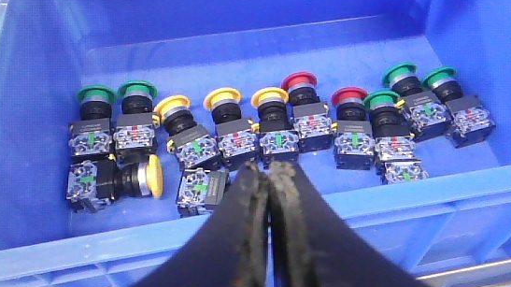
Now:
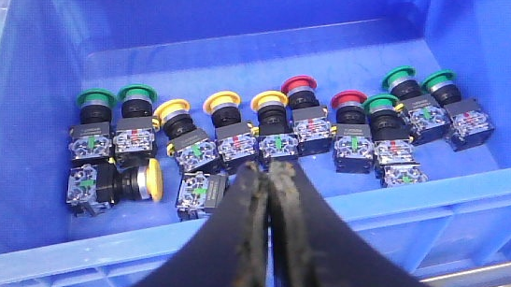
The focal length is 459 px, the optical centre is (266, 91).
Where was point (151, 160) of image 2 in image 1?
[152, 156]
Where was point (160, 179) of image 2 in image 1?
[160, 176]
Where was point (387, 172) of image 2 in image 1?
[388, 169]
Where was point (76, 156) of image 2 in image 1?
[76, 152]
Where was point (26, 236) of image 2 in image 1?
[26, 233]
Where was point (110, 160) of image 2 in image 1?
[110, 156]
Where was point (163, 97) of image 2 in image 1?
[164, 93]
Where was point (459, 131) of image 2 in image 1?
[460, 127]
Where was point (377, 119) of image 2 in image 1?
[378, 115]
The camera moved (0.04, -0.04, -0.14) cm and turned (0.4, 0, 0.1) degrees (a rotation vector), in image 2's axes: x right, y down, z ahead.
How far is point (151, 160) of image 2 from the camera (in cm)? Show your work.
In image 1: (152, 156)
Lens distortion: small
Without the rotation = (152, 156) rotated by (-0.4, 0, -0.1) degrees = (152, 159)
Shift in x = 152 - 151 = 1 px, too small to triangulate
Depth: about 40.4 cm
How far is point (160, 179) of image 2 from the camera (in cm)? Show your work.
In image 1: (160, 176)
Lens distortion: small
Without the rotation = (160, 176) rotated by (-0.4, 0, -0.1) degrees = (160, 180)
Shift in y = 180 - 179 = 1 px, too small to triangulate
Depth: about 40.3 cm
